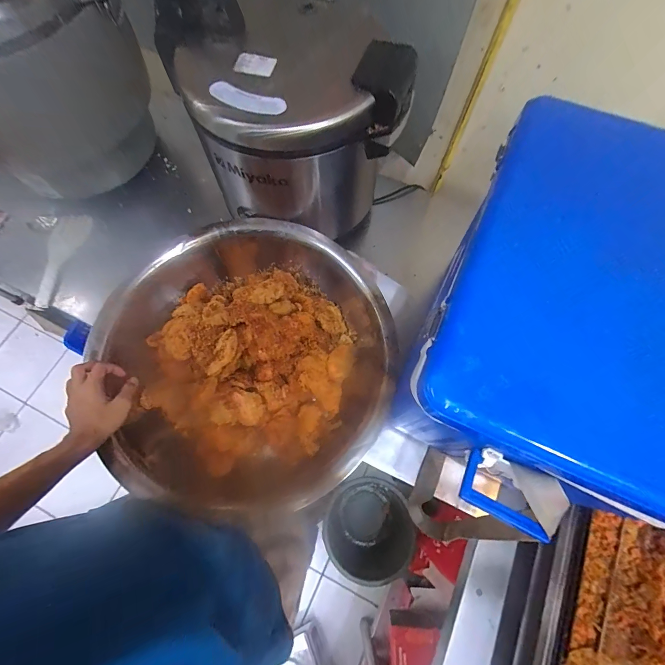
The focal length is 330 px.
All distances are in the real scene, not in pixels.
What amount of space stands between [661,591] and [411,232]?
0.895m

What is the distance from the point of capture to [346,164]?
607 millimetres

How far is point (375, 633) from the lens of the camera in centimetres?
120.8

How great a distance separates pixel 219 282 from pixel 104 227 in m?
0.423

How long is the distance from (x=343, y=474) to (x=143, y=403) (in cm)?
41.8

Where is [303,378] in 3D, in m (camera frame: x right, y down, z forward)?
(-0.059, 0.093, 0.671)

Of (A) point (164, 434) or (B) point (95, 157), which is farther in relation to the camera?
(B) point (95, 157)

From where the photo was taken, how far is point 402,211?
0.953 meters

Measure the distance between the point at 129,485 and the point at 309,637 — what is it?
1179 mm

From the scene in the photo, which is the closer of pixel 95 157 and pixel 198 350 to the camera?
pixel 198 350

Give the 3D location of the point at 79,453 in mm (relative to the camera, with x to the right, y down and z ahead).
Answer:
(-370, 177, 489)

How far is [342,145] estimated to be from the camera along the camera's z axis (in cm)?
55.9

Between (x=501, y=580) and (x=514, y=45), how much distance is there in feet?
3.514

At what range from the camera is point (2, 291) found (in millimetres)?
1614

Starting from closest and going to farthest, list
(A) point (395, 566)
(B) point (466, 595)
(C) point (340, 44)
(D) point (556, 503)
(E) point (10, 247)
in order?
(D) point (556, 503) < (B) point (466, 595) < (C) point (340, 44) < (E) point (10, 247) < (A) point (395, 566)

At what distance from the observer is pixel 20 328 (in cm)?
164.5

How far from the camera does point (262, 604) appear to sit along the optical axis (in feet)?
1.584

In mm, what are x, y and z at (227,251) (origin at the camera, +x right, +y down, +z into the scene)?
(-230, -177, 734)

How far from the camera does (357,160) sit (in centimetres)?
60.8

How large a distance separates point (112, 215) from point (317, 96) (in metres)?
0.627

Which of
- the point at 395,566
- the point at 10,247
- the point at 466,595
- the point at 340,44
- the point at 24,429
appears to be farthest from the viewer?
the point at 24,429

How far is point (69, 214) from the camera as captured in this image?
2.855 ft

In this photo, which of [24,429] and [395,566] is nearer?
[395,566]
